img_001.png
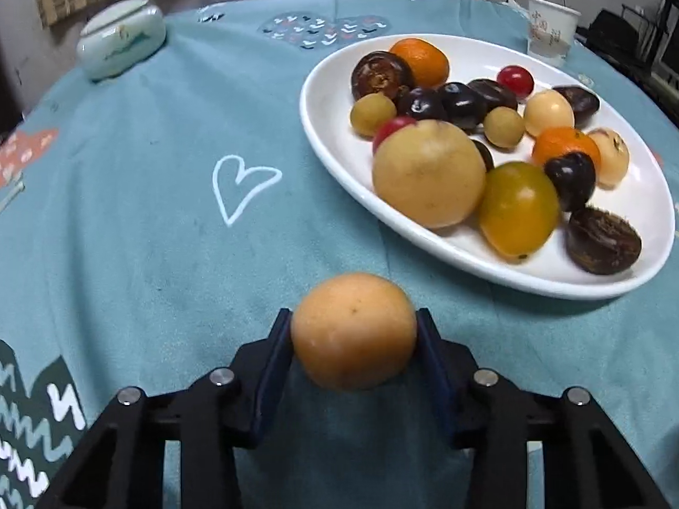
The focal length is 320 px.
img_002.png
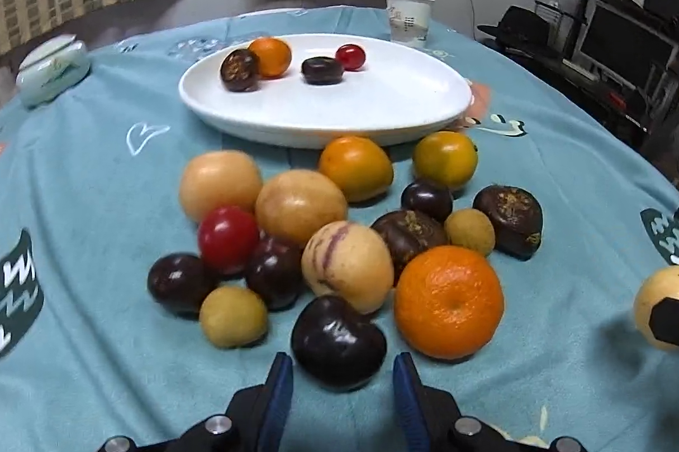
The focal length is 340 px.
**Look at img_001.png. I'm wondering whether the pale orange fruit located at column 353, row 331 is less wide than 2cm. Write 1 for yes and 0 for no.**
0

